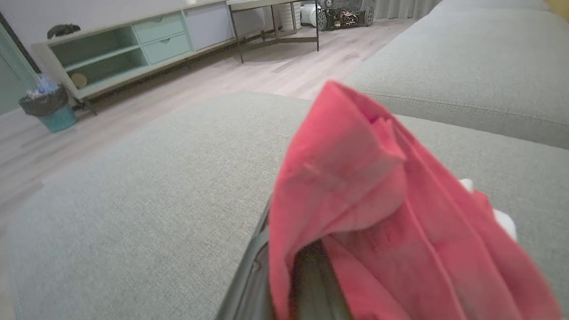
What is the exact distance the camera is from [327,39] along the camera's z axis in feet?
8.505

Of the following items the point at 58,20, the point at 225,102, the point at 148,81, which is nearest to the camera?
the point at 225,102

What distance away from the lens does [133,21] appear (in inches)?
66.27

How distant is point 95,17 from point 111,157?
2126mm

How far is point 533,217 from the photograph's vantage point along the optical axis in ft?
0.535

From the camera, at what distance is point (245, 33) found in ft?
8.407

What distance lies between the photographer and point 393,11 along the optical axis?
3127 mm

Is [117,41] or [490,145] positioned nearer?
[490,145]

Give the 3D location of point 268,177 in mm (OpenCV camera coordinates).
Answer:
(-18, 19, 247)

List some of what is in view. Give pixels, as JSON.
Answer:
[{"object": "red cloth", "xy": [356, 193]}]

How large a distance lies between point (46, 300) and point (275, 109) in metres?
0.371

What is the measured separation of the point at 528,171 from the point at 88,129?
200.2 centimetres

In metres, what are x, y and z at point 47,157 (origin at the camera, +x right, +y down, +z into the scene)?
(-1.356, -0.016, 1.245)

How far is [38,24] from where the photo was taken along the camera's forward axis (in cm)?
152.7

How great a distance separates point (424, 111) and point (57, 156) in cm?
175.4

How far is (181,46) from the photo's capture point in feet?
6.676

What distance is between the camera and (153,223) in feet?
0.731

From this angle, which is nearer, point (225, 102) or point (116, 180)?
point (116, 180)
